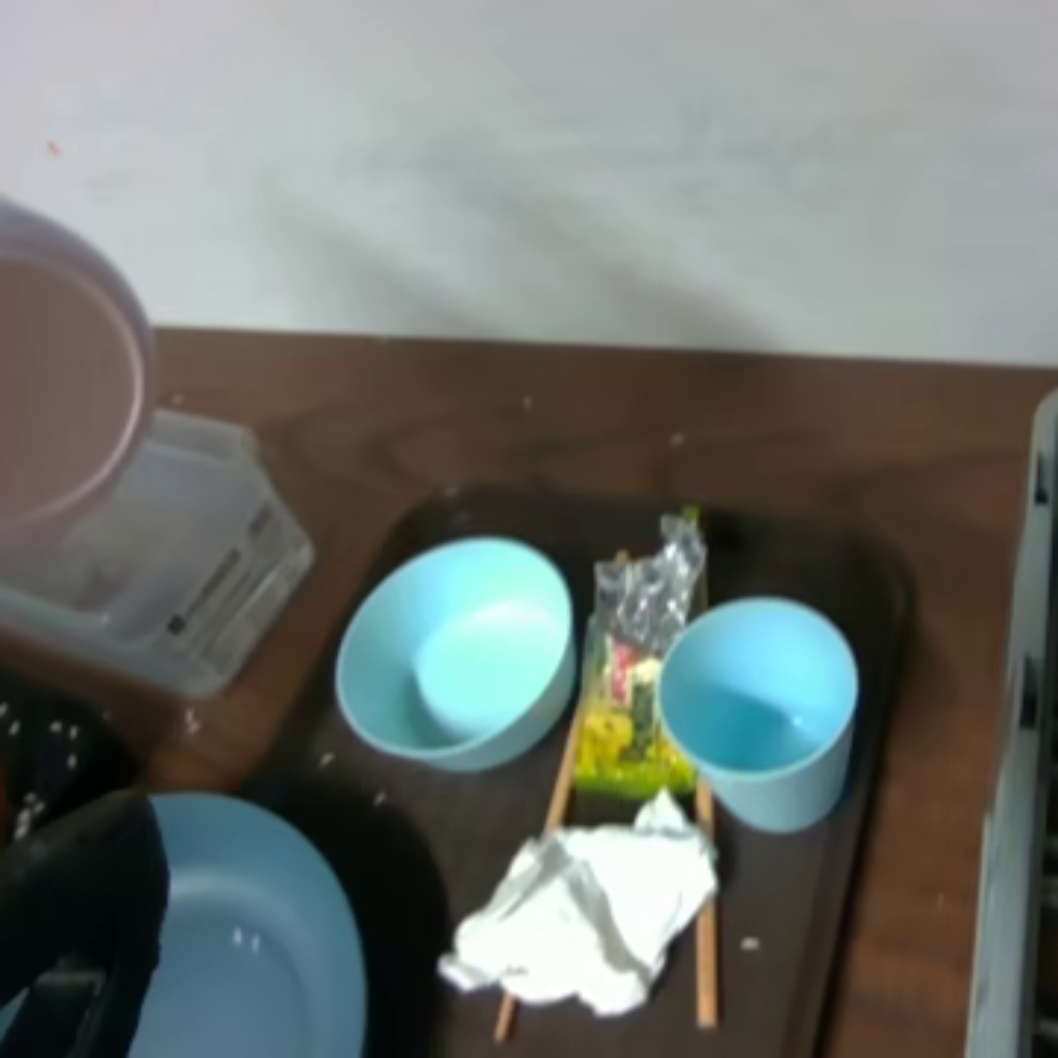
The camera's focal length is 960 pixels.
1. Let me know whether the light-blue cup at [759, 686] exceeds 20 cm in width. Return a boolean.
false
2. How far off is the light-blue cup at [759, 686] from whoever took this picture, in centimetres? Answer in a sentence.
That's 40.7 cm.
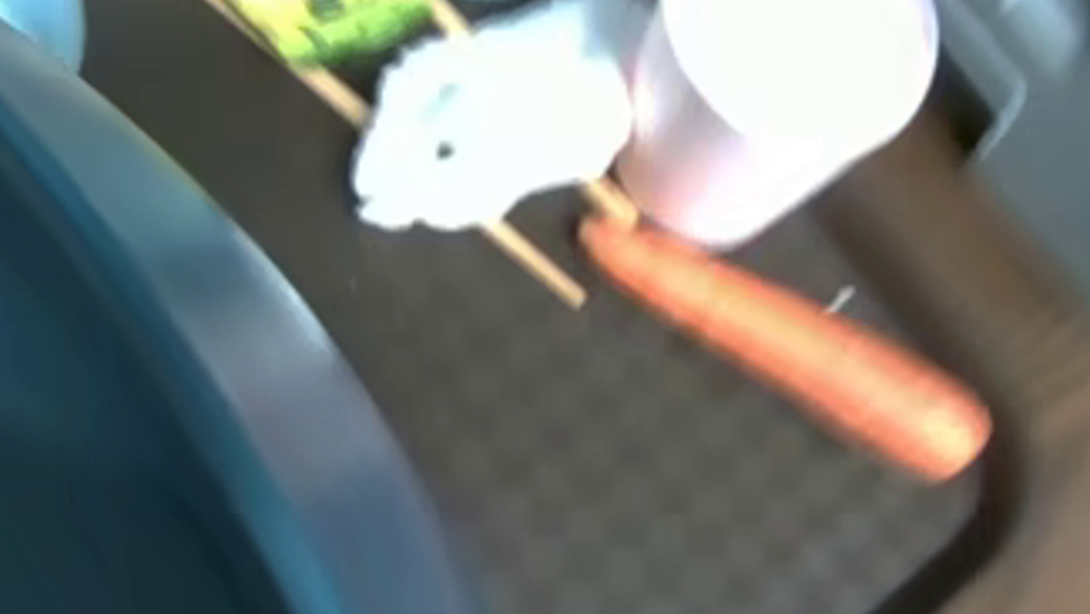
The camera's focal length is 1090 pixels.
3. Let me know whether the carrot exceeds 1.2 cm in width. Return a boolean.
true
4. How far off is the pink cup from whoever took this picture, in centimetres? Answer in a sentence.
That's 28.5 cm.
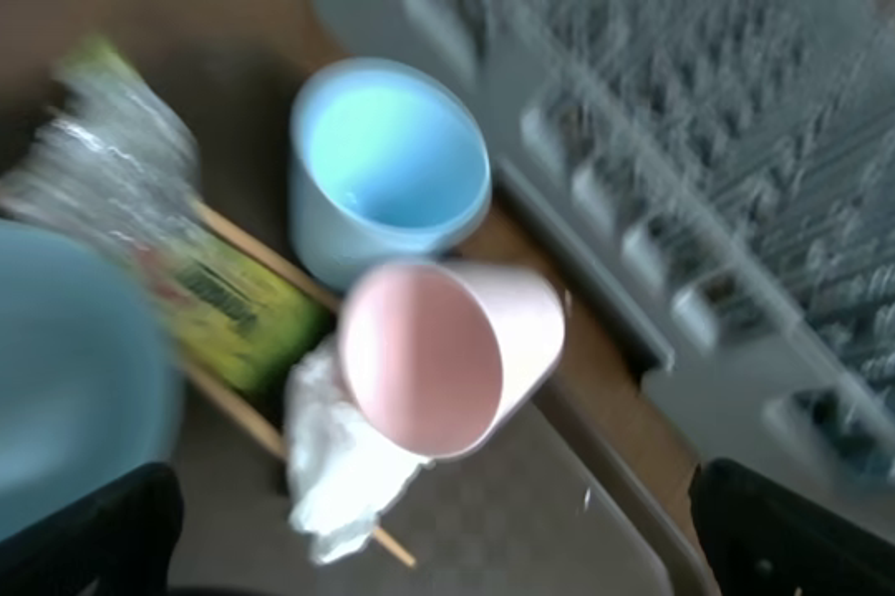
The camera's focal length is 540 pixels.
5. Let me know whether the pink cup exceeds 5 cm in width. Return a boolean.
true
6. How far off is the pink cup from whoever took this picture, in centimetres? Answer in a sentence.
That's 20.1 cm.
